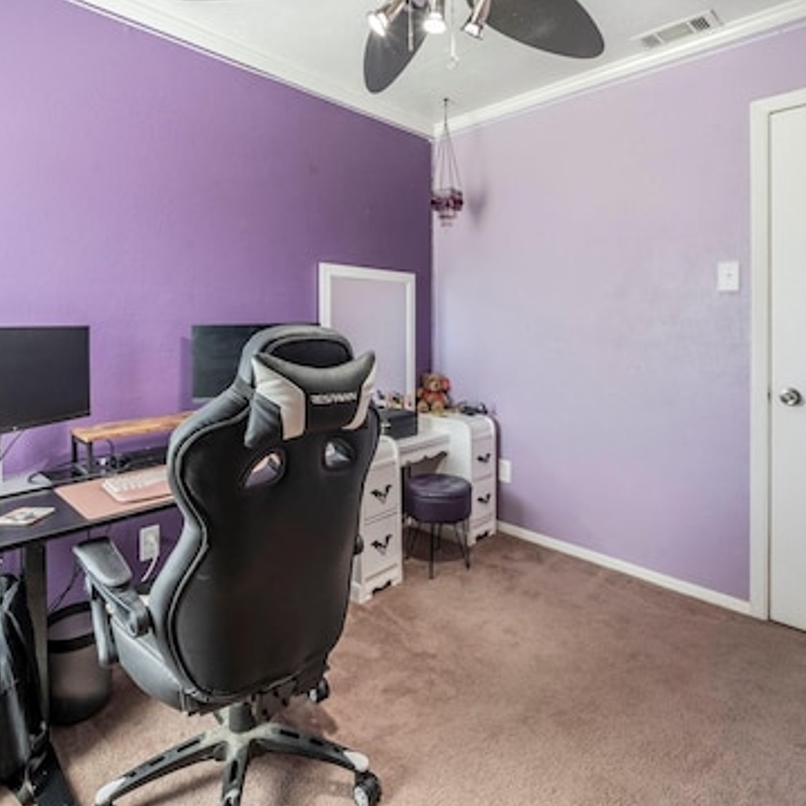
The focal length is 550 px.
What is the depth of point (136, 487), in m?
1.736
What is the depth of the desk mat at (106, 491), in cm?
164.8
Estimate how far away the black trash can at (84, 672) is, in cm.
175.4
